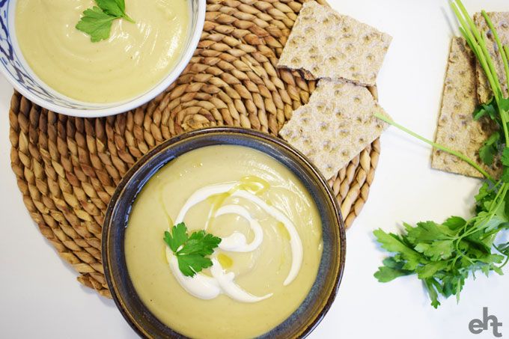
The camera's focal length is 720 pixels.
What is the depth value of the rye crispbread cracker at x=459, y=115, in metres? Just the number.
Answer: 0.55
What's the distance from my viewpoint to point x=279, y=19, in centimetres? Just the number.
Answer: 55
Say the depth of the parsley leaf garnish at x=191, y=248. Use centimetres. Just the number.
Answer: 48
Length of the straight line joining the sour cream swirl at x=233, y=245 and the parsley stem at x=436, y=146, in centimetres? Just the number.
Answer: 17
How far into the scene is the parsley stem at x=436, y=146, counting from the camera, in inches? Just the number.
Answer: 21
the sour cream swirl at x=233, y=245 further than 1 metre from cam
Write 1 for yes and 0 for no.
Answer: 0
